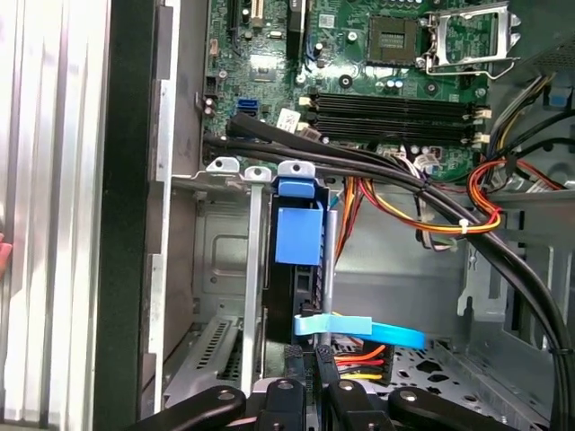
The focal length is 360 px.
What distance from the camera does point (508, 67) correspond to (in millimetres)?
289

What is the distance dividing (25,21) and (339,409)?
15.87 inches

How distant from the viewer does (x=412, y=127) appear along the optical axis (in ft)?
0.984

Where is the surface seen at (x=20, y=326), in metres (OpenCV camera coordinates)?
(-0.245, 0.098, 0.322)

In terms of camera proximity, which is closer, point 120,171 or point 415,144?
point 120,171

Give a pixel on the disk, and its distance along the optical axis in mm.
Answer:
(305, 285), 175 mm

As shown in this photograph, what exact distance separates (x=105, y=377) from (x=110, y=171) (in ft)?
0.288

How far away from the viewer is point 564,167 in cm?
32.0

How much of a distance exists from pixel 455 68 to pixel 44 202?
38.4 centimetres

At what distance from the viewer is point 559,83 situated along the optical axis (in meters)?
0.310

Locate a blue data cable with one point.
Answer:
[365,330]

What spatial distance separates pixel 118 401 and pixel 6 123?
0.973ft

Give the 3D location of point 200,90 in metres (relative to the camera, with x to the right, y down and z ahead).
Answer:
(-0.073, -0.109, 0.297)

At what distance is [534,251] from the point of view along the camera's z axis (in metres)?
0.246

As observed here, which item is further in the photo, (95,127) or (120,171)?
(95,127)

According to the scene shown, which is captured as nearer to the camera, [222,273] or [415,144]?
[415,144]

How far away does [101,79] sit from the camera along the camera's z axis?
0.318 meters

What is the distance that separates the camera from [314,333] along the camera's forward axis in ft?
0.525

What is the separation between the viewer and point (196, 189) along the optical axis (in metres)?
0.296
